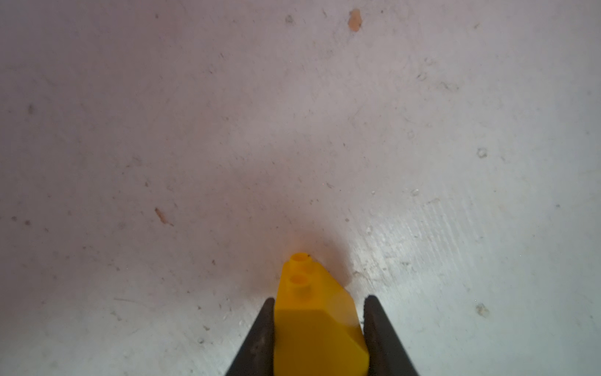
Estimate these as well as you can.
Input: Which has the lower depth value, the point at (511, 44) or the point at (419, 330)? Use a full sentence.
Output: Comparing the point at (511, 44) with the point at (419, 330), the nearer to the camera is the point at (511, 44).
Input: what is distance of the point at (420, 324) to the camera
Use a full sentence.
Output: Relative to the camera, the point at (420, 324) sits at a depth of 114 mm.
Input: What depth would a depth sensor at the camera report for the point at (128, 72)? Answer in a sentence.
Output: The camera's distance to the point at (128, 72) comes out to 96 mm.
